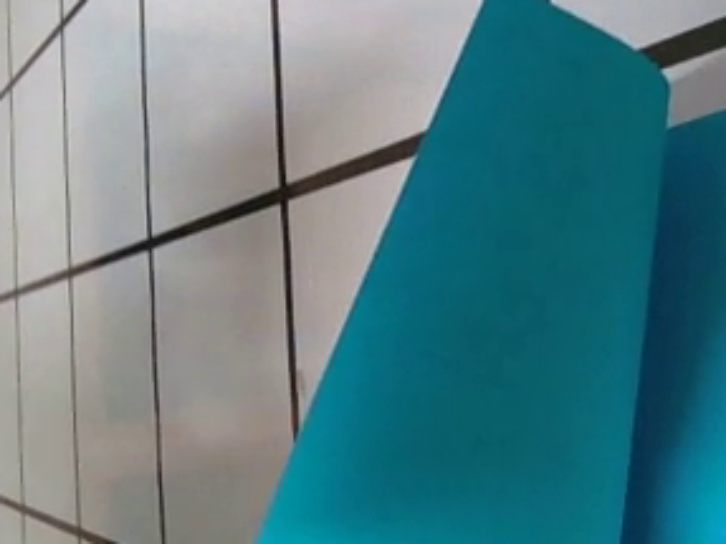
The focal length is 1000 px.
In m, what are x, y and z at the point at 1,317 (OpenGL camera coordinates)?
(-0.178, -0.022, -0.535)

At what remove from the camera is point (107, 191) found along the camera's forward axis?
37.0 centimetres

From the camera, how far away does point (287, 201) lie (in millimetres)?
241

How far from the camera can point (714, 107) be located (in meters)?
0.125

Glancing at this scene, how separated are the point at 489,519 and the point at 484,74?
4.7 cm

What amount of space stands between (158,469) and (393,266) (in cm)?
23.9

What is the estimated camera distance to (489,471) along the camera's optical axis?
10.3cm

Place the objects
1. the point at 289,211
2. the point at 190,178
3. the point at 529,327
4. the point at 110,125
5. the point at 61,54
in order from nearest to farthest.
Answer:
the point at 529,327 → the point at 289,211 → the point at 190,178 → the point at 110,125 → the point at 61,54

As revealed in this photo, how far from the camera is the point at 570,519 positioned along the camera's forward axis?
0.351 ft

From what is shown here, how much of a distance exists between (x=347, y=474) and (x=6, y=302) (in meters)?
0.458

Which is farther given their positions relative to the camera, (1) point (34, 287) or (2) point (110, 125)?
(1) point (34, 287)

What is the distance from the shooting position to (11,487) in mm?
515

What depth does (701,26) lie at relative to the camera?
0.127 meters

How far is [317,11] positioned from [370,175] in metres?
0.044

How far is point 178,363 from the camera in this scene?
0.307 meters

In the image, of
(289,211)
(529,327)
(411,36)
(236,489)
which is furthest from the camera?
(236,489)

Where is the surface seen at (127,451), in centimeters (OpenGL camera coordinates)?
(-7.7, -6.0, -35.3)

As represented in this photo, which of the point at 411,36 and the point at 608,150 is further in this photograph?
the point at 411,36

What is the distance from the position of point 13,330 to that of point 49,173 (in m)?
0.099

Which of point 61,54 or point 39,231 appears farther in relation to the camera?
point 39,231

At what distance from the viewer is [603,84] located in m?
0.110

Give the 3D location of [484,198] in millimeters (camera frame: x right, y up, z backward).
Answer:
(13, 8, -104)

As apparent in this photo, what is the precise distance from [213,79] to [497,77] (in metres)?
0.183
